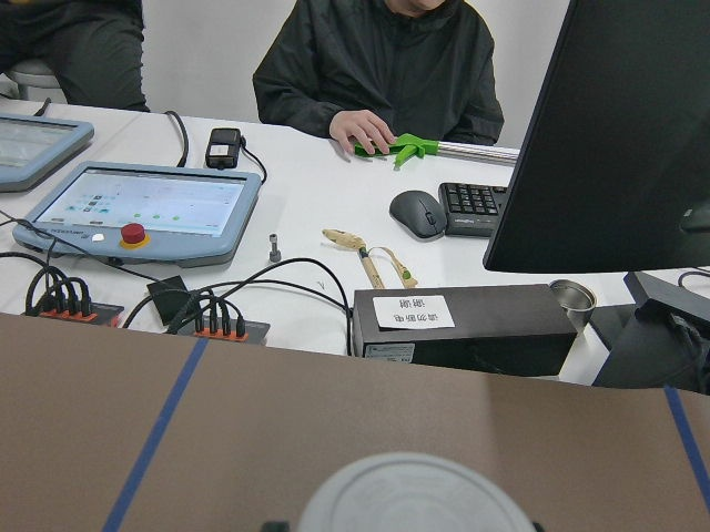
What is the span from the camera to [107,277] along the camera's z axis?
65.6 centimetres

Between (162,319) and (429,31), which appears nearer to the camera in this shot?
(162,319)

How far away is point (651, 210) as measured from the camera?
1.519 ft

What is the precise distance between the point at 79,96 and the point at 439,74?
2.794 feet

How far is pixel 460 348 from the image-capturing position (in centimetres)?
52.6

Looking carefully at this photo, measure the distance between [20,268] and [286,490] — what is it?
20.55 inches

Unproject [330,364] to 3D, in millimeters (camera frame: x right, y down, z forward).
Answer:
(-22, 85, 435)

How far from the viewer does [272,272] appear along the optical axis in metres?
0.69

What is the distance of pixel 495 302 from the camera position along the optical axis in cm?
56.6

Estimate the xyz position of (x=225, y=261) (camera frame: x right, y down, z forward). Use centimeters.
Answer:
(-17.5, -0.4, 68.7)

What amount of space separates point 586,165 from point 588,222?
0.209ft

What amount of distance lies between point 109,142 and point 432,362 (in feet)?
2.50

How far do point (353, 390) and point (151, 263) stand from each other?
0.39m

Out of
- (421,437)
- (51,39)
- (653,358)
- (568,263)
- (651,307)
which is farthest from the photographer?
(51,39)

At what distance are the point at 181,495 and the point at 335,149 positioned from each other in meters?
0.75

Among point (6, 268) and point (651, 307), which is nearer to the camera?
point (651, 307)

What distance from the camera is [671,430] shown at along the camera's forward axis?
1.311 ft

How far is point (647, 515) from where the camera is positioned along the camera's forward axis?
0.35 meters

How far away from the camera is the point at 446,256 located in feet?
2.42

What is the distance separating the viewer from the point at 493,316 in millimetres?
548

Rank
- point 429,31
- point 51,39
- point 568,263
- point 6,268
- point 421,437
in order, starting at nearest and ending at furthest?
point 421,437
point 568,263
point 6,268
point 429,31
point 51,39

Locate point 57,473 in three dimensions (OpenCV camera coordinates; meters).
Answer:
(-0.203, 0.143, 0.347)

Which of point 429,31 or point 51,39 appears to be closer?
point 429,31
